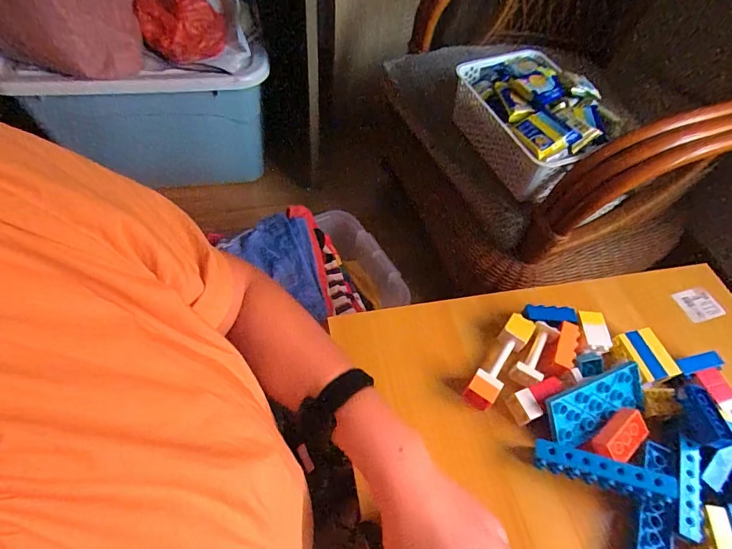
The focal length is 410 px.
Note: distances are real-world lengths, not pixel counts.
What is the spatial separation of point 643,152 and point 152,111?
3.510 ft

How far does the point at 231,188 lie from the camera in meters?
1.306

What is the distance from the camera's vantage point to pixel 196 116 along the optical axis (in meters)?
1.075

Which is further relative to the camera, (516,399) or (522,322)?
(522,322)

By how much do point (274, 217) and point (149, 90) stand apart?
47.4 centimetres

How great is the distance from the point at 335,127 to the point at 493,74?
0.513 meters

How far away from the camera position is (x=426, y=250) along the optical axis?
108.2 cm

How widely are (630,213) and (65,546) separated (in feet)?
3.113

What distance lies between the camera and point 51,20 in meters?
0.885

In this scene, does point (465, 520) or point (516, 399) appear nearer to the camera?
point (465, 520)

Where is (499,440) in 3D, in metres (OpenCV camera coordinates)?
(0.153, 0.191, 0.475)

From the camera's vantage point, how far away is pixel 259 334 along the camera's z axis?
1.190 ft

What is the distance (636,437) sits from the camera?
46.4 cm

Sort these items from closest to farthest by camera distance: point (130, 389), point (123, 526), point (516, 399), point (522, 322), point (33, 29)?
point (123, 526)
point (130, 389)
point (516, 399)
point (522, 322)
point (33, 29)

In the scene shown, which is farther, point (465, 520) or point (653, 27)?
point (653, 27)

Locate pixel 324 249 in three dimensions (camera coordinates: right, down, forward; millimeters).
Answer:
(-86, -52, 865)

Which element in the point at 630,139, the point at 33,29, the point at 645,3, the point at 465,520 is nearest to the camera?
the point at 465,520

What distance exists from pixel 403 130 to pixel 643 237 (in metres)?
0.679

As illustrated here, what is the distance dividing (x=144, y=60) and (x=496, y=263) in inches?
38.72

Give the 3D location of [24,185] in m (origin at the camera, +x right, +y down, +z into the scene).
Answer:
(-0.148, -0.038, 0.179)

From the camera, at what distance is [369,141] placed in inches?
48.88

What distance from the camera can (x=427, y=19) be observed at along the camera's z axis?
107.9 centimetres

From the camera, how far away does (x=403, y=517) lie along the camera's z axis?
31.2cm
